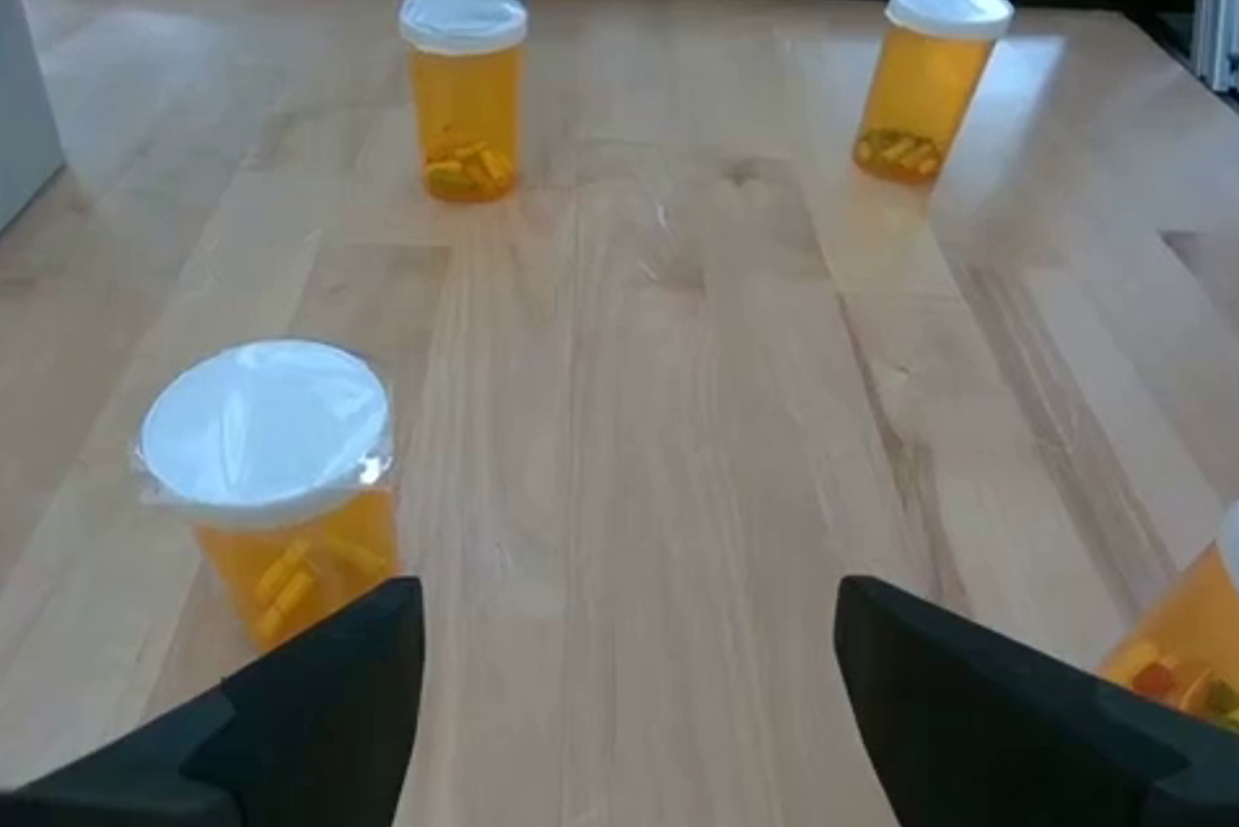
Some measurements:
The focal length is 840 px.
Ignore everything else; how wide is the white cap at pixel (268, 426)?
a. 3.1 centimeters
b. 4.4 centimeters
b
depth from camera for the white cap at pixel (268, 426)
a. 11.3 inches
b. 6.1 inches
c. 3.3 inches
b
